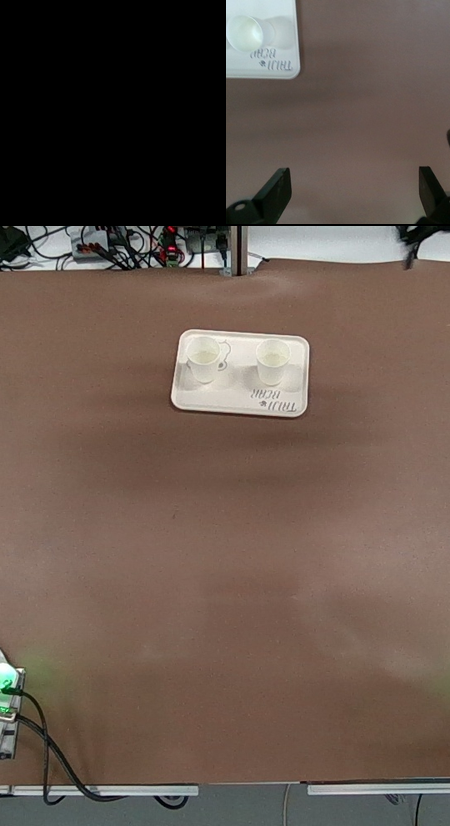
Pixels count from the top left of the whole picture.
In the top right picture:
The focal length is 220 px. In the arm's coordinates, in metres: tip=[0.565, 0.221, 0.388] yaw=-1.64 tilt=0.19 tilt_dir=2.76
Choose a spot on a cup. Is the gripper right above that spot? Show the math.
Cup: pixel (244, 32)
Where the gripper would land: (371, 69)
Error right in the image: about -0.275 m
Error up in the image: about 0.093 m
Image right, in the arm's axes = (cos(yaw), sin(yaw)) = (cos(-1.64), sin(-1.64)) = (-0.069, -0.998)
Image up, in the arm's axes = (-sin(yaw), cos(yaw)) = (0.998, -0.069)
Move = error right * image right + error up * image up = -0.275 * (-0.069, -0.998) + 0.093 * (0.998, -0.069) = (0.112, 0.268) m
New position = tip + move = (0.565, 0.221) + (0.112, 0.268) = (0.677, 0.489) m
Distance to move = sqrt(0.112^2 + 0.268^2) = 0.290 m
Lined up (within 0.02 m)? 0.290 >= 0.02, so no
